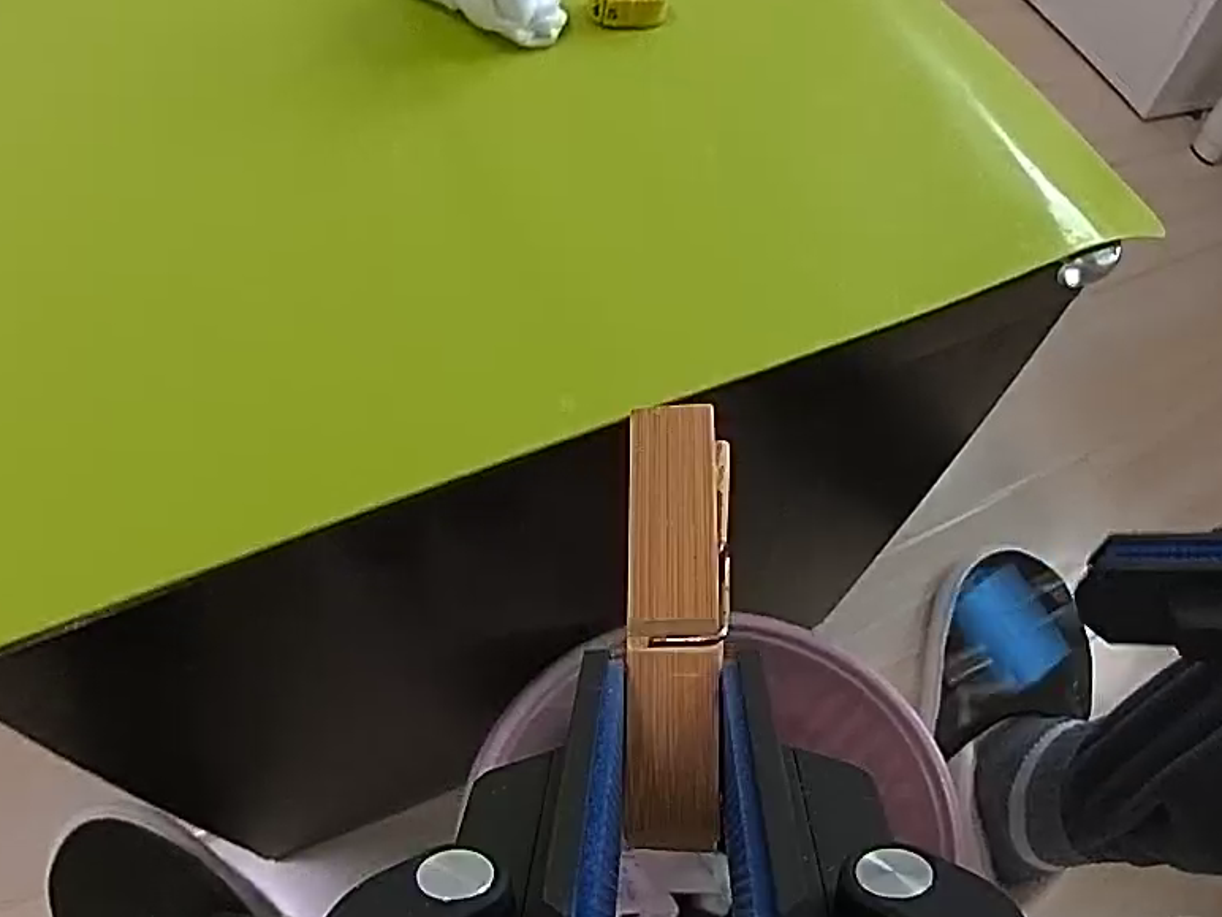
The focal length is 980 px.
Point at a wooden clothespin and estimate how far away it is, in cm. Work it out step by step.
Position in the image: (673, 458)
Endpoints: (626, 625), (727, 627)
Span in pixels = √((727 − 626)² + (627 − 625)²) = 101 px
True span ≈ 1.3 cm
Depth = focal length × true span ÷ span in pixels = 980 × 1.3 ÷ 101 = 12.6 cm
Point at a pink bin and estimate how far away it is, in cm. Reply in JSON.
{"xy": [831, 708], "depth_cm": 43.9}
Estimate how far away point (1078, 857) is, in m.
0.43
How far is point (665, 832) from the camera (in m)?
0.11
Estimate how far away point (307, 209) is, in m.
0.27
